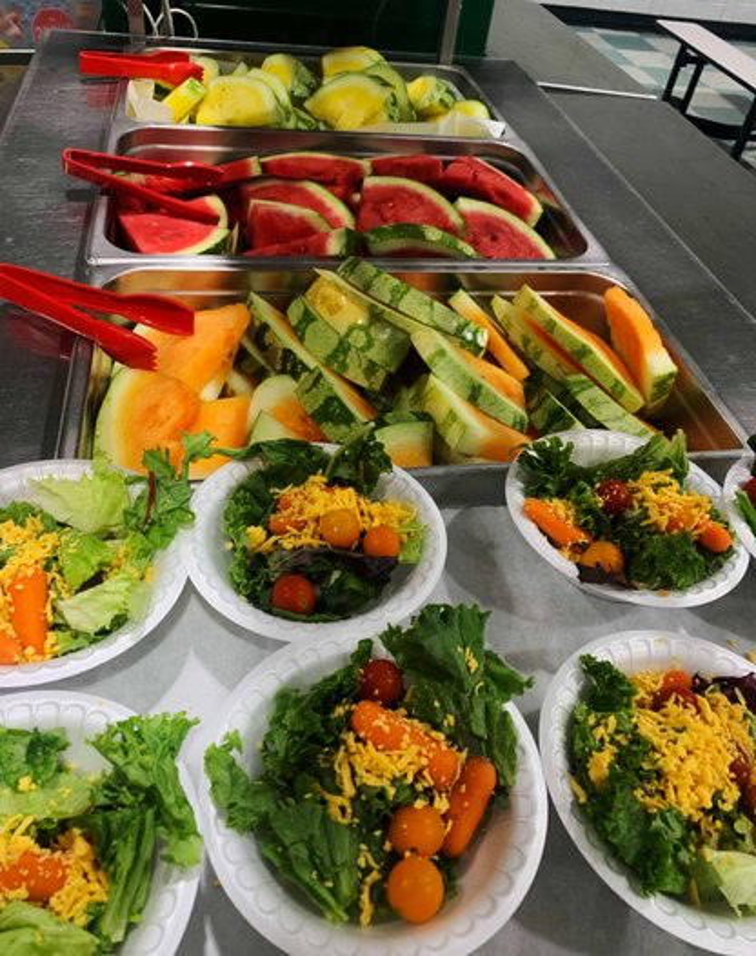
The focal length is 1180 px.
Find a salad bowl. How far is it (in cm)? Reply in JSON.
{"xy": [284, 629], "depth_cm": 67.5}
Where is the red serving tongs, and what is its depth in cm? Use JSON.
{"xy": [148, 195], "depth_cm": 99.3}
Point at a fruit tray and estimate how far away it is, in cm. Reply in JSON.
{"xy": [480, 286], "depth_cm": 99.3}
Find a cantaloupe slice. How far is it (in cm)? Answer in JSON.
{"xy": [640, 348], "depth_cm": 92.4}
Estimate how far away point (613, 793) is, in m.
0.620
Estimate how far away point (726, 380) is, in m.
0.927
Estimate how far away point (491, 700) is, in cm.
64.3
